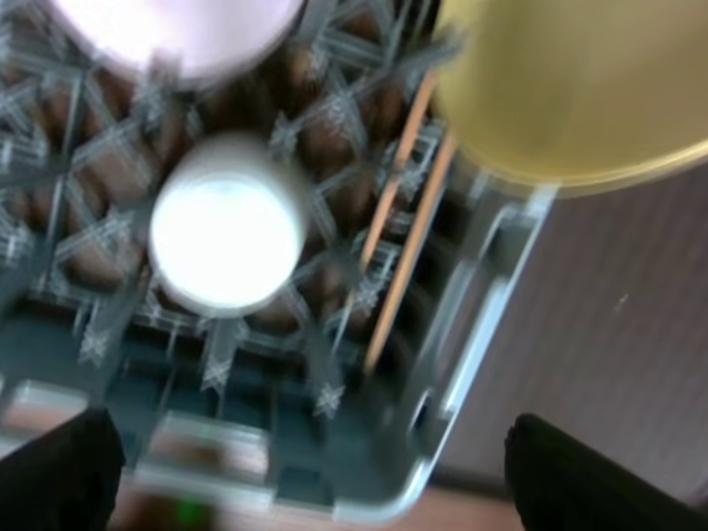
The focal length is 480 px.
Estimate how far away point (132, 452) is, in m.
0.221
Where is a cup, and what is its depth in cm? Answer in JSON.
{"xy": [224, 242], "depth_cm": 17.8}
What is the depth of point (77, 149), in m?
0.257
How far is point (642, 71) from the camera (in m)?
0.160
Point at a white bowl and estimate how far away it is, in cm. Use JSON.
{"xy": [170, 30], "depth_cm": 18.3}
